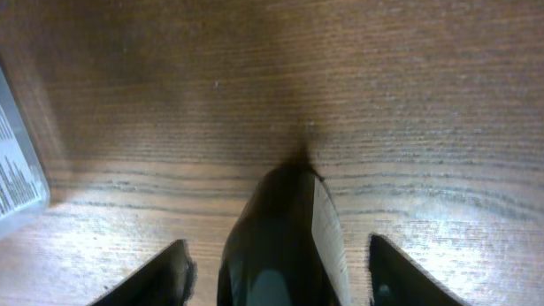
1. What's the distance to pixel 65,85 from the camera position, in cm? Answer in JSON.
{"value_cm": 14.7}
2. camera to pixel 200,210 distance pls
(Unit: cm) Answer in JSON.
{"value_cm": 15.3}
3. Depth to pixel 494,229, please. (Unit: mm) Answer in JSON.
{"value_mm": 130}
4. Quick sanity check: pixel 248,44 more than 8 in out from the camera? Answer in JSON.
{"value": false}
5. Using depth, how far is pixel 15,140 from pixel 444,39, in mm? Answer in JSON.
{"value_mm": 217}
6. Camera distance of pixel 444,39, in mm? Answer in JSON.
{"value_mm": 114}
